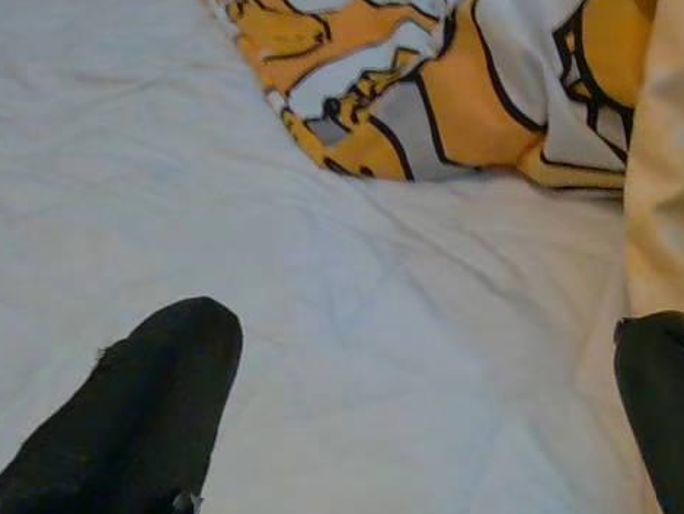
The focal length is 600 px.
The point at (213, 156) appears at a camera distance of 0.472m.
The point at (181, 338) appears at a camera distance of 0.085m.
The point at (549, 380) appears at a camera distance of 0.278m.
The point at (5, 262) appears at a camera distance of 0.427m.
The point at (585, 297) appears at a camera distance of 0.309m.
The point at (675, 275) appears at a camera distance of 0.225m.
